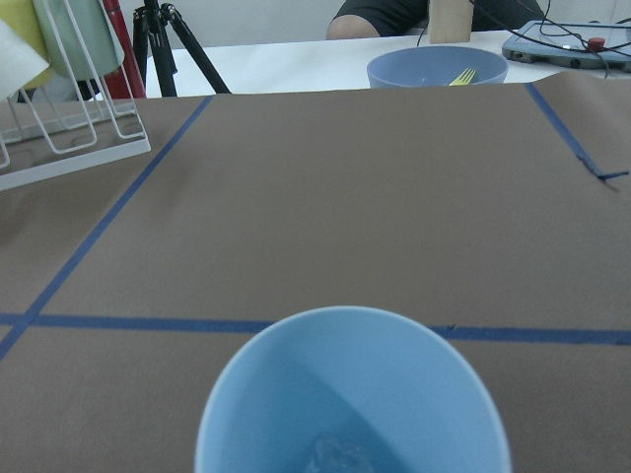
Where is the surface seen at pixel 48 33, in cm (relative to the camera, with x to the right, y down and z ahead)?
(-25.6, -19.7, 43.7)

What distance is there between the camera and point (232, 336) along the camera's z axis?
0.886 ft

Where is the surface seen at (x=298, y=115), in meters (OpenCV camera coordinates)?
(-0.021, -0.143, 0.533)

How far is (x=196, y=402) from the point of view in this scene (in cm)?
23.7

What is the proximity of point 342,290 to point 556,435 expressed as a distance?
138 millimetres

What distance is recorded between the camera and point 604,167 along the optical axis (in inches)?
15.24

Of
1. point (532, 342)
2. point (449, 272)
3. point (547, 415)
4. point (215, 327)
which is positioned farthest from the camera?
point (449, 272)

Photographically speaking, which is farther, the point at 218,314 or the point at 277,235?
the point at 277,235

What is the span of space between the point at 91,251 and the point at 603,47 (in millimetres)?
930

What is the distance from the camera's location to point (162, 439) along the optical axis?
0.727ft

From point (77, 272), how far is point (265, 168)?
0.186 m

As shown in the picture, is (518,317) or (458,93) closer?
(518,317)

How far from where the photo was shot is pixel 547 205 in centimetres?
34.9

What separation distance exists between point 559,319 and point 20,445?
29.2 centimetres

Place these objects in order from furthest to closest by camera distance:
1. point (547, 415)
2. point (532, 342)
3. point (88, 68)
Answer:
point (88, 68)
point (532, 342)
point (547, 415)

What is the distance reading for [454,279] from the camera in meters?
0.293

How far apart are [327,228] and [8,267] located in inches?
9.52

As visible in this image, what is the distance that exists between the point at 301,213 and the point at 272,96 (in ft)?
0.918

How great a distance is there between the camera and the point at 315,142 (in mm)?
471

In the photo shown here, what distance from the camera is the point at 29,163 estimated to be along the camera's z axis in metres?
0.487

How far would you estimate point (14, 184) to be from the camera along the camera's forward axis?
0.446 meters

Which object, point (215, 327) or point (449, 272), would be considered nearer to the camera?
point (215, 327)

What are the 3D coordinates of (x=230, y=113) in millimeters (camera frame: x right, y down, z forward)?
(-104, -151, 553)
